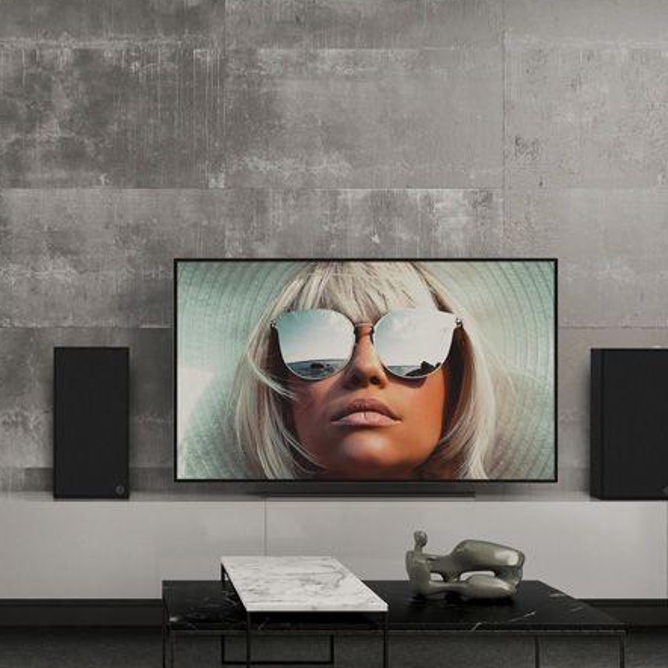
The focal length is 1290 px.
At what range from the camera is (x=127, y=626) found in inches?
224

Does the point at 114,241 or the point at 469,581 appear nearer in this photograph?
the point at 469,581

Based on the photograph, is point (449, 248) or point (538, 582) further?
point (449, 248)

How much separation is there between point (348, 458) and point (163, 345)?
100cm

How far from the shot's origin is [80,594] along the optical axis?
5.37m

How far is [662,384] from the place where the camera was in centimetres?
563

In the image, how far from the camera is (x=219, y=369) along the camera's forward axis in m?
5.62

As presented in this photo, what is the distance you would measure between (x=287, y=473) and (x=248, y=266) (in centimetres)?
92

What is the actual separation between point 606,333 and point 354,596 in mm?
2458

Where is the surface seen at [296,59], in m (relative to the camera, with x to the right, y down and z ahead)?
(-0.17, -1.25, 5.92)

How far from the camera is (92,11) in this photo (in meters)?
5.89

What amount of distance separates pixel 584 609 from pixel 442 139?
250 centimetres

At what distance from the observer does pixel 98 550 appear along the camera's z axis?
5401mm

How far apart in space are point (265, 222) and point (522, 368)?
1.32 m

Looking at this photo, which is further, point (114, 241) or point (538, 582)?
point (114, 241)

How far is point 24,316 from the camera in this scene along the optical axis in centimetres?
580

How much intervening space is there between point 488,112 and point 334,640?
247 centimetres

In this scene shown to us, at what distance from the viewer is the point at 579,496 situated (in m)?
5.75

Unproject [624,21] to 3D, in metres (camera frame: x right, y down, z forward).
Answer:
(1.33, -1.43, 6.00)

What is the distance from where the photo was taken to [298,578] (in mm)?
4249

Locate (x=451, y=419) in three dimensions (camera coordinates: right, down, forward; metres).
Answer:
(0.51, 0.37, 5.65)
